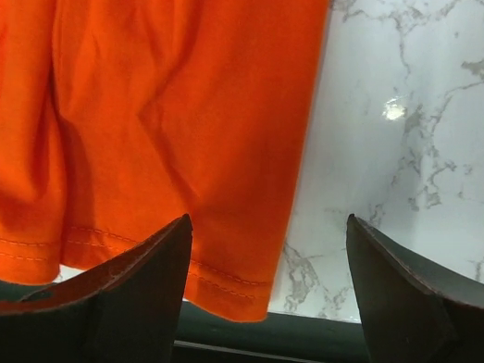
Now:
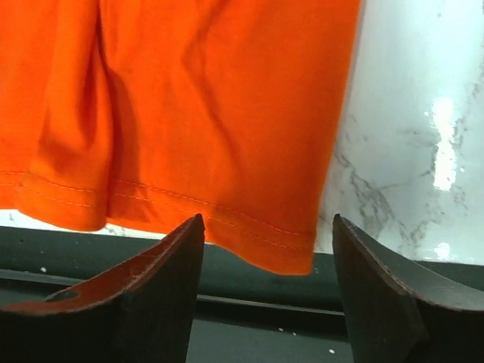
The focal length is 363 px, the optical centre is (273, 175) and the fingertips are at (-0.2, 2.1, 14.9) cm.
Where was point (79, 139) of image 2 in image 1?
[29, 189]
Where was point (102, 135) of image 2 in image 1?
[54, 185]
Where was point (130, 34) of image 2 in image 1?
[85, 85]
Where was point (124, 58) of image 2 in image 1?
[78, 109]
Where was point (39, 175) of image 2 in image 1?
out of view
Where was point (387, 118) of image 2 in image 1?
[317, 197]
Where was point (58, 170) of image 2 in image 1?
[7, 225]
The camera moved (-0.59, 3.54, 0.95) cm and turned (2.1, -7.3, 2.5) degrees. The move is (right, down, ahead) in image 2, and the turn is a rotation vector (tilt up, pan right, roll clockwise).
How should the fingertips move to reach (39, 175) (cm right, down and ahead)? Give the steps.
Same point in image 1: out of view, so can't triangulate
Estimated depth ~ 16.5 cm
Right of the camera ~ -10.8 cm
Down from the camera ~ 0.0 cm
From the fingertips = (right, down, depth) - fingertips = (-10.8, 0.0, 16.5) - (-0.2, 2.1, 14.9) = (-10.6, -2.1, 1.6) cm
Between the fingers? no
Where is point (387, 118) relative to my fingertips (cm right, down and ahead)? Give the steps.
Same point in image 1: (317, 197)
Lens distortion: small
Corrected for the turn = (317, 197) rotated by (-2.1, 7.3, -2.5) degrees = (366, 208)
Parallax in y = 208 - 118 = 90 px
Pixels from centre = 208 - 175 = 33 px
Depth = (focal length * move down - pixels from centre * move ahead) / parallax = (363 * 3.54 - 33 * 0.95) / 90 = (1285.02 - 31.35) / 90 = 1253.67 / 90 = 13.9 cm
Right of the camera = (x - centre x) * depth / focal length = (387 - 273) * 13.9 / 363 = 4.4 cm
Down from the camera = (y - centre y) * depth / focal length = (118 - 175) * 13.9 / 363 = -2.2 cm
From the fingertips = (right, down, depth) - fingertips = (4.4, -2.2, 13.9) - (-0.2, 2.1, 14.9) = (4.6, -4.3, -1.0) cm
Between the fingers? no
